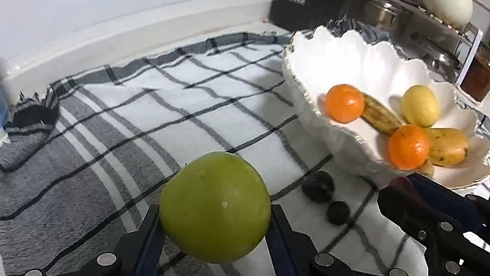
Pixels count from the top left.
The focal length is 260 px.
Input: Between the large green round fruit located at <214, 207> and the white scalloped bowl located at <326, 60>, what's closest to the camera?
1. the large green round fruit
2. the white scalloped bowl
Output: 1. the large green round fruit
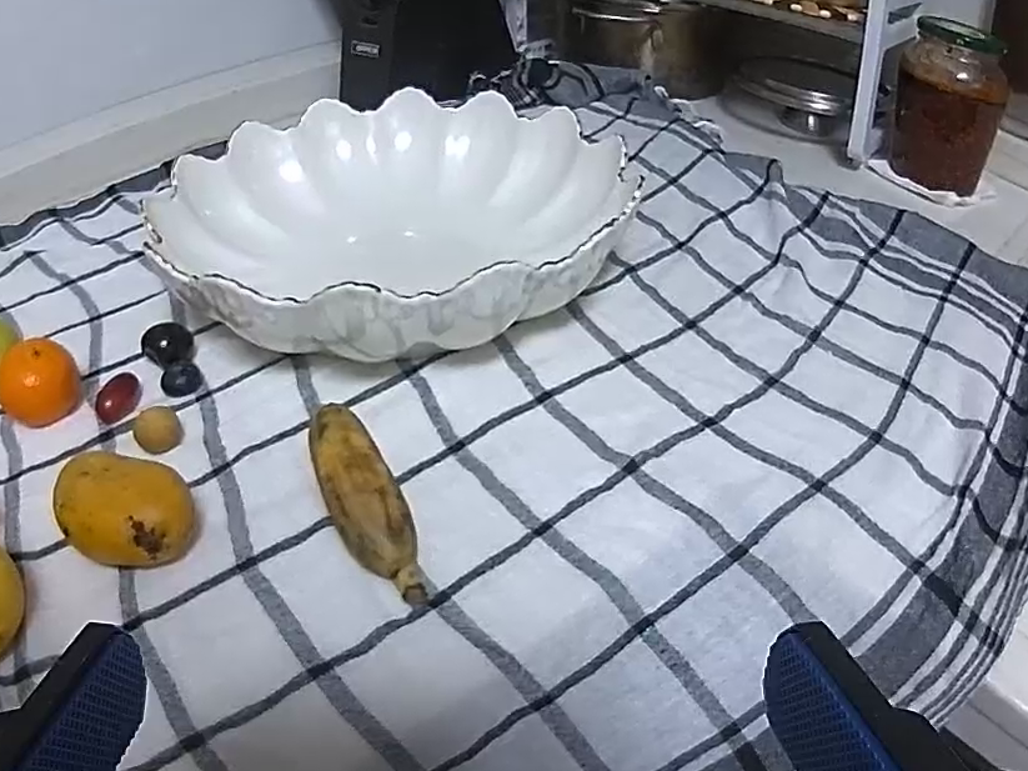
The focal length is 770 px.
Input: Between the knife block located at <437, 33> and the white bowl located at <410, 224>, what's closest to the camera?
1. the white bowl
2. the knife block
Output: 1. the white bowl
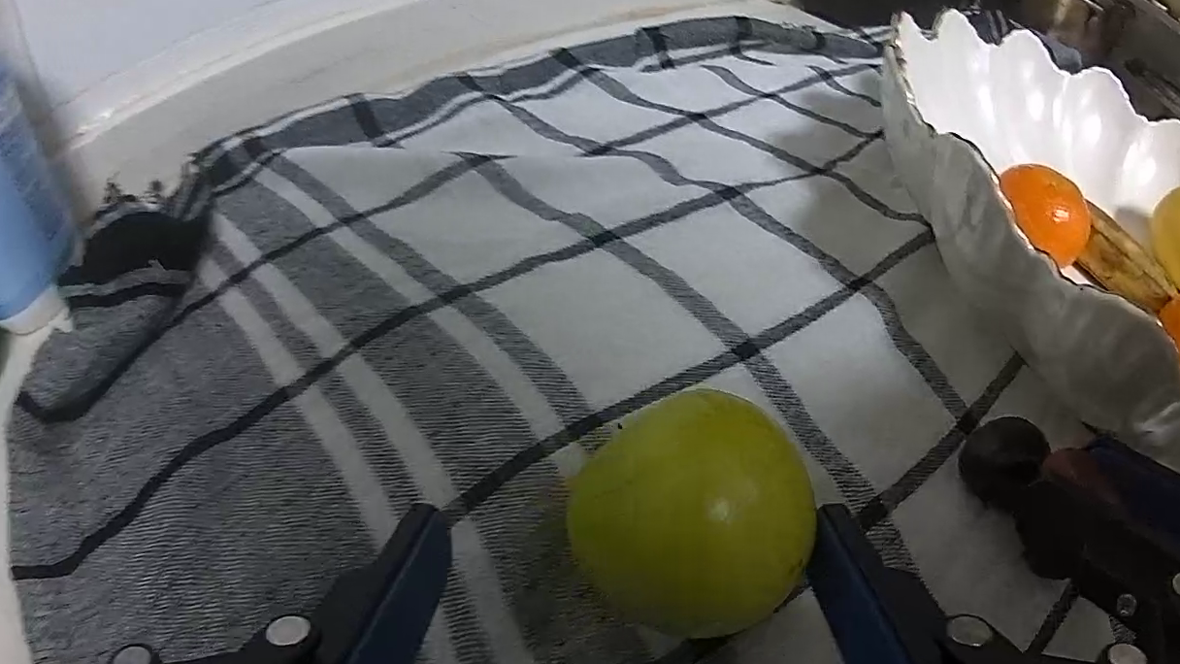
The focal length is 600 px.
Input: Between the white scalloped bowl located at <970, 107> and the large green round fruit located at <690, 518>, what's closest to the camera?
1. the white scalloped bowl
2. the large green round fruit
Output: 2. the large green round fruit
